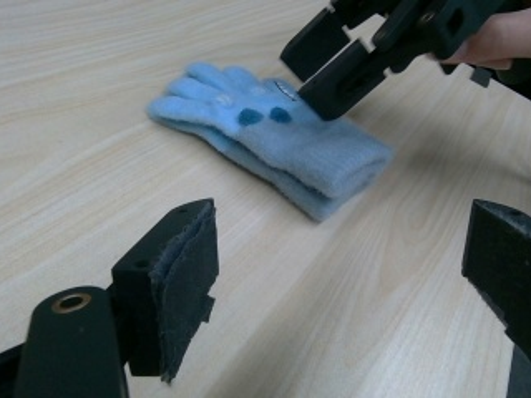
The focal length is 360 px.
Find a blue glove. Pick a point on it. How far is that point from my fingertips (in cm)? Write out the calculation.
Where the fingertips would meet: pixel (341, 223), depth ≈ 11.4 cm
Blue glove: pixel (316, 156), depth ≈ 18.6 cm
Forward = object depth − fingertip depth = 18.6 − 11.4 = 7.2 cm
Right of the fingertips ≈ -0.7 cm
Down from the fingertips ≈ -2.9 cm
Distance = √(forward² + right² + down²) = √(7.2² + (-0.7)² + (-2.9)²) = 7.8 cm
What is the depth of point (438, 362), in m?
0.159
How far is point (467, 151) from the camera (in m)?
0.288
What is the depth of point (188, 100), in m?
0.207
